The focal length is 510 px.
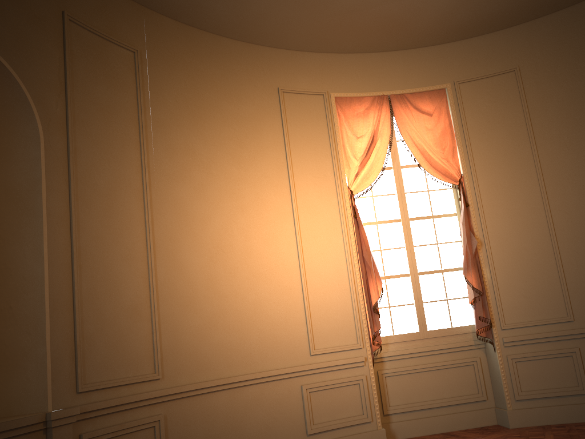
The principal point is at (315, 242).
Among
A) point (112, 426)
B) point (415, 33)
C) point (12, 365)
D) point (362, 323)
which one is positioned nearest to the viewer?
point (12, 365)

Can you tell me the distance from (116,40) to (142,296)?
2.16 m

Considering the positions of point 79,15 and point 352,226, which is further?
point 352,226

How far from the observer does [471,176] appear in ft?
18.3

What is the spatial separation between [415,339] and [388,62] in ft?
10.4

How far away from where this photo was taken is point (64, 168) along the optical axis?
3583 mm

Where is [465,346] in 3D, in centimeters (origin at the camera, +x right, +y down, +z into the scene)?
(162, 112, 547)

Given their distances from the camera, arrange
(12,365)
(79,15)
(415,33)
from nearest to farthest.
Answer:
(12,365) → (79,15) → (415,33)

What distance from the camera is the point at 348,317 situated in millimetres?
5145

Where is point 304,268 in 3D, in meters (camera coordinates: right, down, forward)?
(-0.12, 0.26, 5.06)

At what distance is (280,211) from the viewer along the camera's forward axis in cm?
510

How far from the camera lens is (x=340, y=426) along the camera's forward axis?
4.84 meters

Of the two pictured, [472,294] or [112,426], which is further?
[472,294]

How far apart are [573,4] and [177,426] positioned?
5728mm

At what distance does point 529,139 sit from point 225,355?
153 inches

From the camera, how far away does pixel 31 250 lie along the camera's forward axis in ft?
10.9

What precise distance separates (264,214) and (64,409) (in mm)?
2499

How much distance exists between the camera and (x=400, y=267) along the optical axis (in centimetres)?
560

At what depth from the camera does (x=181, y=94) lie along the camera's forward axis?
15.5 ft

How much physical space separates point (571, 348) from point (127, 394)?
13.6ft

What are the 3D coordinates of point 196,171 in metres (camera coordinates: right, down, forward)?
(-1.09, -0.66, 4.64)

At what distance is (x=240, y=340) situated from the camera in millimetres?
4546
